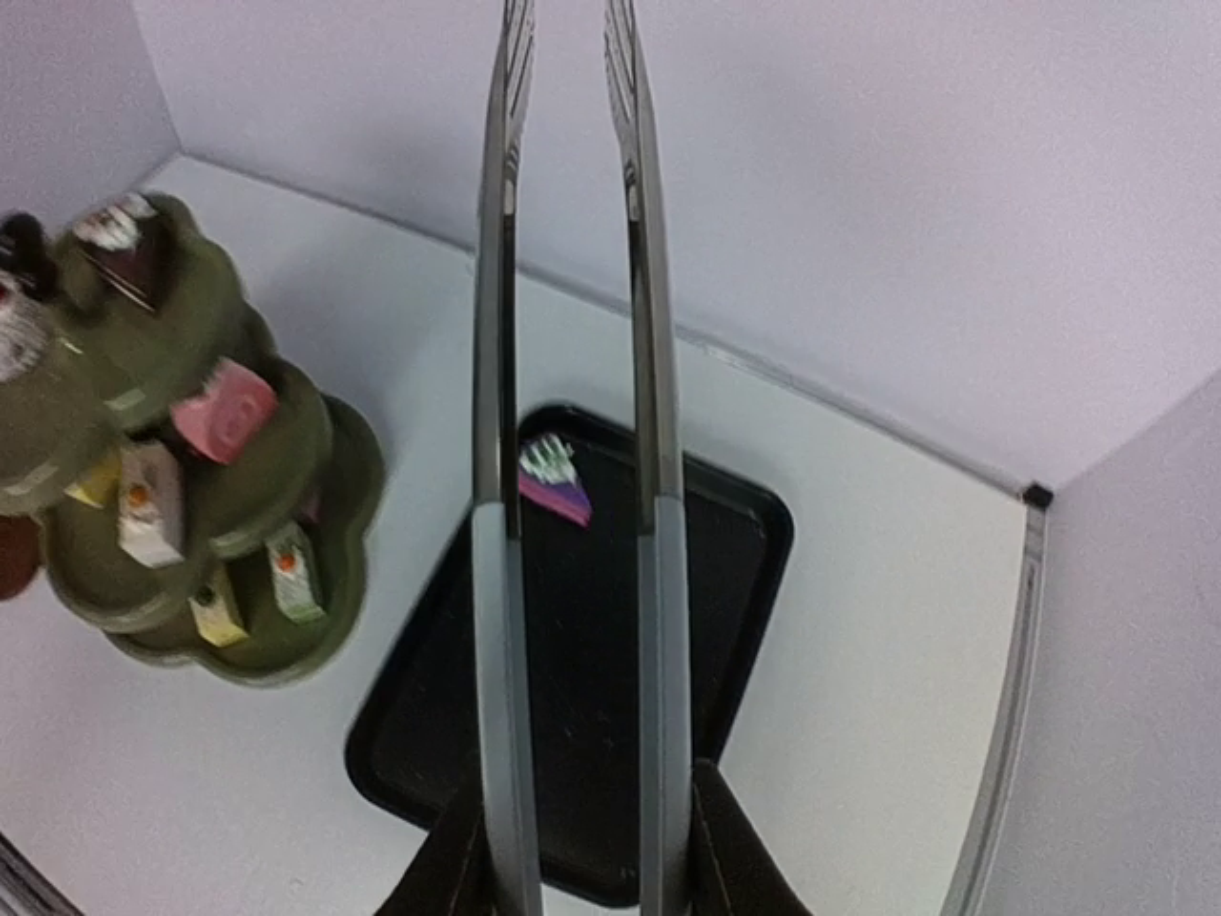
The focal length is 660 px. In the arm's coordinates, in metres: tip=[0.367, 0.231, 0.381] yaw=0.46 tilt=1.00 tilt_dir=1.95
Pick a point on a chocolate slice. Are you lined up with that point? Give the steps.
Chocolate slice: at (124, 239)
Spot straight below the gripper: (593, 793)
Error right in the image ≈ -0.224 m
Error up in the image ≈ 0.228 m
Image right, in the arm's axes = (cos(yaw), sin(yaw)) = (cos(0.46), sin(0.46)) = (0.896, 0.444)
Image up, in the arm's axes = (-sin(yaw), cos(yaw)) = (-0.444, 0.896)
Move = error right × image right + error up × image up = -0.224 × (0.896, 0.444) + 0.228 × (-0.444, 0.896) = (-0.302, 0.105) m
New position = tip + move = (0.367, 0.231) + (-0.302, 0.105) = (0.065, 0.336) m
Distance to move = √((-0.302)² + 0.105²) = 0.320 m
Lined up (within 0.02 m)? 0.320 ≥ 0.02, so no
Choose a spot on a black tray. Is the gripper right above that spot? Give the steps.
Black tray: at (413, 743)
Spot straight below the gripper: (593, 793)
Error right in the image ≈ -0.088 m
Error up in the image ≈ 0.041 m
Image right, in the arm's axes = (cos(yaw), sin(yaw)) = (cos(0.46), sin(0.46)) = (0.896, 0.444)
Image up, in the arm's axes = (-sin(yaw), cos(yaw)) = (-0.444, 0.896)
Move = error right × image right + error up × image up = -0.088 × (0.896, 0.444) + 0.041 × (-0.444, 0.896) = (-0.097, -0.002) m
New position = tip + move = (0.367, 0.231) + (-0.097, -0.002) = (0.270, 0.229) m
Distance to move = √((-0.097)² + (-0.002)²) = 0.097 m
Lined up (within 0.02 m)? 0.097 ≥ 0.02, so no
